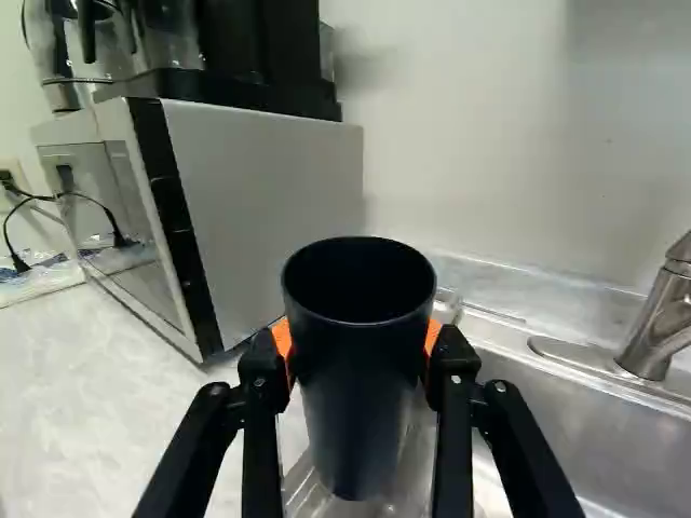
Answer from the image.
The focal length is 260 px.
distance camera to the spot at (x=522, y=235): 45.7 centimetres
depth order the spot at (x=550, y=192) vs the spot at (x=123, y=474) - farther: the spot at (x=550, y=192)
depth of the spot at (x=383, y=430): 12.6 centimetres
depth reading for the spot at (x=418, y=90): 46.3 centimetres
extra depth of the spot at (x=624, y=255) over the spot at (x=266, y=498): 31.0 centimetres
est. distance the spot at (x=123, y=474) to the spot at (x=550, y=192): 65.4 centimetres
